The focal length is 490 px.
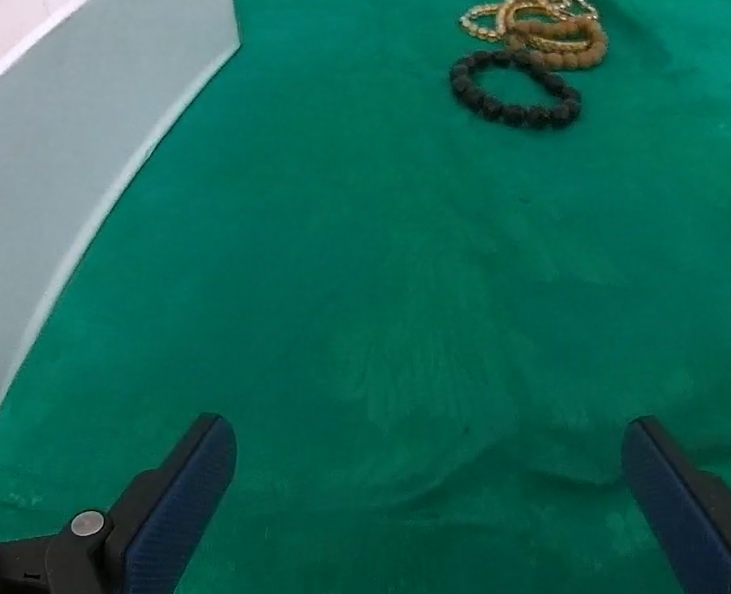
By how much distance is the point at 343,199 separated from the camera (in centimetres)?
20.2

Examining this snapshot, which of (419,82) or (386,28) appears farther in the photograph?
(386,28)

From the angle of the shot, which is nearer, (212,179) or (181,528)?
(181,528)

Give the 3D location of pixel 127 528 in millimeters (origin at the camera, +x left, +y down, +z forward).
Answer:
(41, 39, 70)

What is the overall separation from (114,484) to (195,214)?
115 millimetres

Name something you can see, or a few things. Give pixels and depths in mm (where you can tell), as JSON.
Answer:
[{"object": "black bead bracelet", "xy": [516, 95]}, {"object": "white box", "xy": [32, 201], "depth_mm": 157}]

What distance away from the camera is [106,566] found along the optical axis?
6.3cm

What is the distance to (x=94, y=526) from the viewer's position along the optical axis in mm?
69

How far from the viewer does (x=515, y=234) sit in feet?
0.614

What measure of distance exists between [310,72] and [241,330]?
6.26 inches

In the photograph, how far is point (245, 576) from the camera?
5.08 inches

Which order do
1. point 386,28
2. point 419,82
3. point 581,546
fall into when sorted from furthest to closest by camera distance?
point 386,28
point 419,82
point 581,546

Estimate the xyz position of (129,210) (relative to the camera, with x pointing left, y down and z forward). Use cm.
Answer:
(11.1, -3.9, 20.7)

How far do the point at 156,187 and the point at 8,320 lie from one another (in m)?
0.094

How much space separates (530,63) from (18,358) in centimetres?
29.7

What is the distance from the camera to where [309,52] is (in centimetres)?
26.5

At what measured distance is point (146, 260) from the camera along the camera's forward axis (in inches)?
7.55

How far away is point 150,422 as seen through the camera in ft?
0.512
